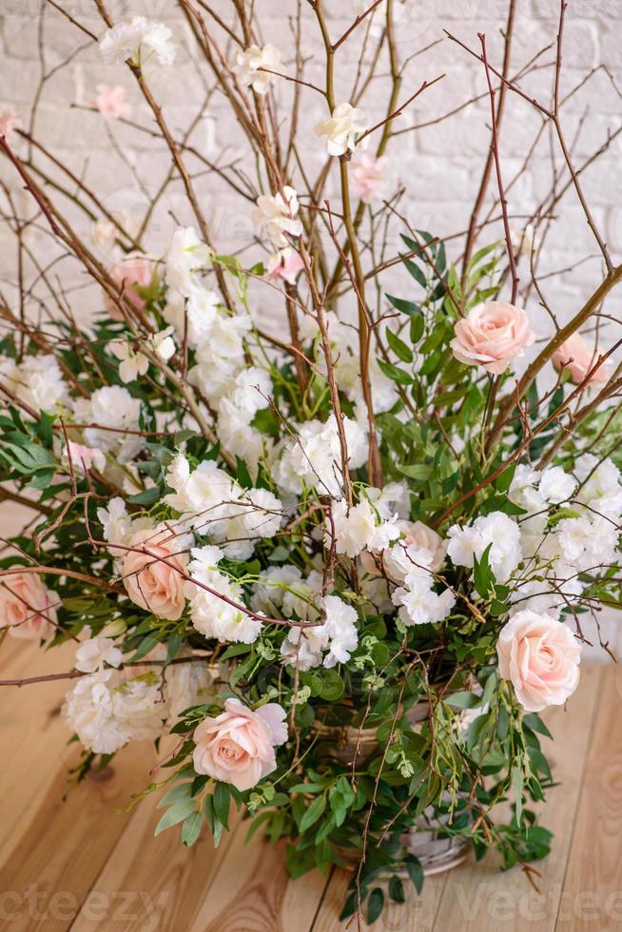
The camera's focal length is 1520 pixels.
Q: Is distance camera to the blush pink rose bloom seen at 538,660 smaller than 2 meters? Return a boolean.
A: True
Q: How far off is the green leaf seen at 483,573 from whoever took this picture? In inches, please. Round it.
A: Around 53 inches.
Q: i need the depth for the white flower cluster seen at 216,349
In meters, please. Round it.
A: Around 1.48 meters.
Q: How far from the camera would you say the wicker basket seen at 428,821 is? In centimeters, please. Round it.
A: Around 164 centimeters.
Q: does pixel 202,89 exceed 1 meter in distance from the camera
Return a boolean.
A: True
